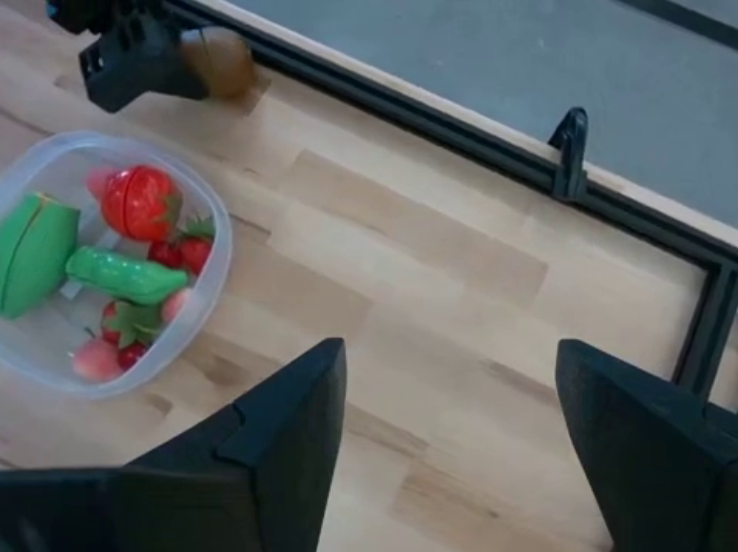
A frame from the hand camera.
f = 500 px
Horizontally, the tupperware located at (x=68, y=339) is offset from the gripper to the left.
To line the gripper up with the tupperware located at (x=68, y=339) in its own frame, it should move 265 millimetres to the left and 115 millimetres down.
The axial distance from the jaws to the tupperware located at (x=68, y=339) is 226 millimetres.
